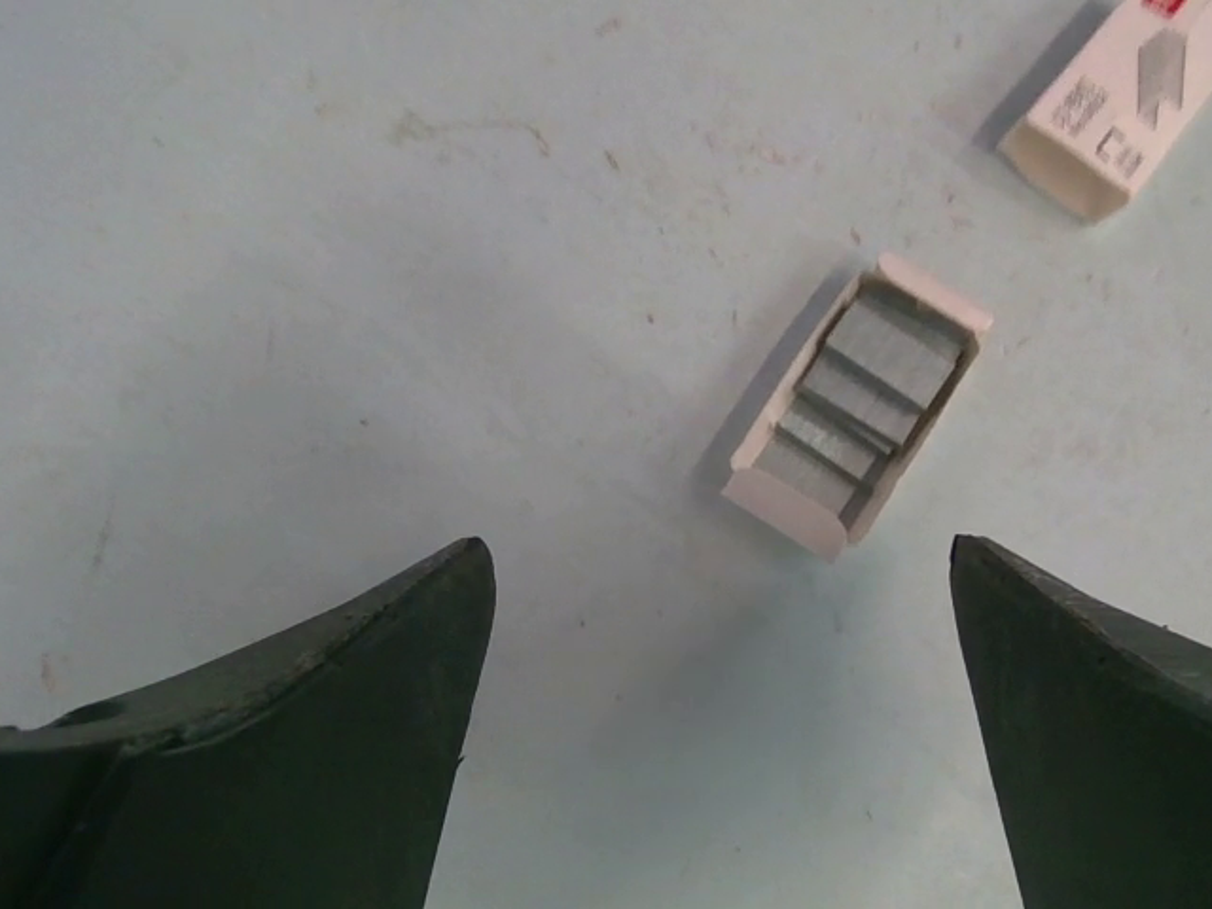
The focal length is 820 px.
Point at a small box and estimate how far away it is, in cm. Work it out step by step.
Pixel: (1084, 146)
Endpoints: (1082, 50), (1179, 134)
Size in pixels = sqrt((1179 - 1082)^2 + (134 - 50)^2) = 128 px
Real size: about 2.9 cm
Distance = focal length * real size / size in pixels = 820 * 2.9 / 128 = 18.6 cm
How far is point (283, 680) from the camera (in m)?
0.082
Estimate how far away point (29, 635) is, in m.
0.183
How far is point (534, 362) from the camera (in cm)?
19.2
